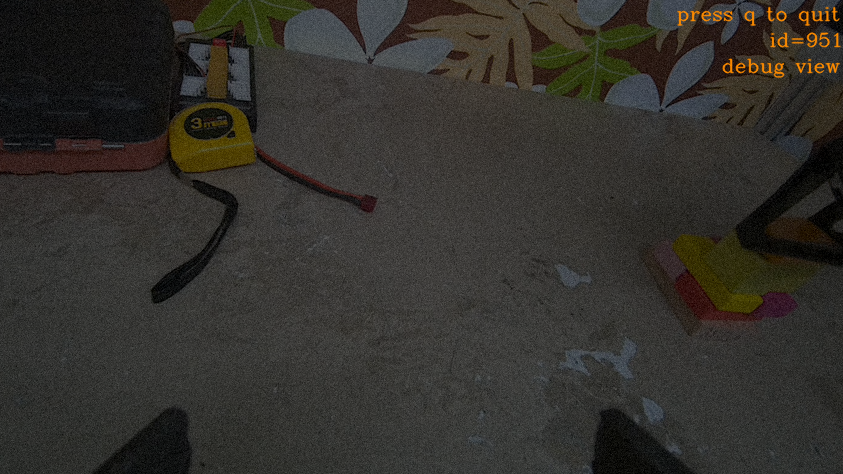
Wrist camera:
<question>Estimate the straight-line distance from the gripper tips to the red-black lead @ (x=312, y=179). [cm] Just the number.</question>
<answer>25.0</answer>
